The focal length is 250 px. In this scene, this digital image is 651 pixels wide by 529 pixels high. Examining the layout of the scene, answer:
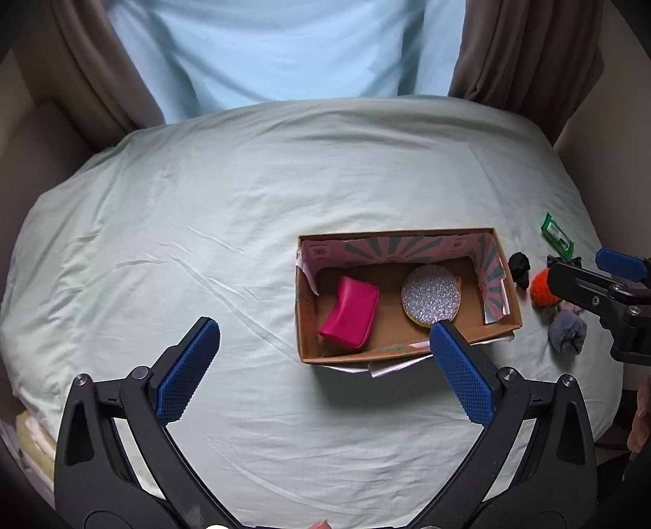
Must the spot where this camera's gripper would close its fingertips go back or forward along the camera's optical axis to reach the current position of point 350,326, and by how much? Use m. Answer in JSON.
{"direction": "forward", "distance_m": 0.206}

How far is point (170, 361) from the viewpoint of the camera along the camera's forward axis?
0.236 feet

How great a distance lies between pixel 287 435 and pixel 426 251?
0.355 metres

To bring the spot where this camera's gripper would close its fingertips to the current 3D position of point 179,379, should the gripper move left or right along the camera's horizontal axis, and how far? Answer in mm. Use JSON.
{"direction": "left", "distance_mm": 52}

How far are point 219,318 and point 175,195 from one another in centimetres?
35.1

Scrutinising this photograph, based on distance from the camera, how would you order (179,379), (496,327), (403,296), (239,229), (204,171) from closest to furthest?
(179,379) → (496,327) → (403,296) → (239,229) → (204,171)

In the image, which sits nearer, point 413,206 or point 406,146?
point 413,206

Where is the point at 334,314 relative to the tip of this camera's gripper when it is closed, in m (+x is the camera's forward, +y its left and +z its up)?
(0.215, -0.016, -0.052)

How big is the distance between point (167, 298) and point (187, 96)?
0.824 metres

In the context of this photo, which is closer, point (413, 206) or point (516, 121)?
point (413, 206)

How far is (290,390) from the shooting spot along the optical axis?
1.075ft

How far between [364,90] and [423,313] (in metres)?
0.820

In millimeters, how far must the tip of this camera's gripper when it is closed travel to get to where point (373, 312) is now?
237

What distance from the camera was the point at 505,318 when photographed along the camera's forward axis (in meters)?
0.290

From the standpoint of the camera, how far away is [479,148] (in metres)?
0.570

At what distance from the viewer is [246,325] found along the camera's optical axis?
1.251 ft

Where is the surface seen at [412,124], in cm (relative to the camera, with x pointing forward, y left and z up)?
(58.1, -24.1, 34.8)

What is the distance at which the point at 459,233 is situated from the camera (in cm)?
33.6

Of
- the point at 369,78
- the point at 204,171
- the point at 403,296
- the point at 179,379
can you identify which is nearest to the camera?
the point at 179,379

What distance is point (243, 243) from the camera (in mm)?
456

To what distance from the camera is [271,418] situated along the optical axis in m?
0.306

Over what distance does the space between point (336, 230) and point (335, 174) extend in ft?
0.492

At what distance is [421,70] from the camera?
2.256 ft

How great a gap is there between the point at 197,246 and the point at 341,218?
0.291 m

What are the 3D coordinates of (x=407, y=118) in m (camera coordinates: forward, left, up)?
(0.582, -0.229, 0.366)

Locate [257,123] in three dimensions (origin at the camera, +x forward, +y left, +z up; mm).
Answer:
(634, 191, 372)

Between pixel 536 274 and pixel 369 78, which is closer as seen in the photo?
pixel 536 274
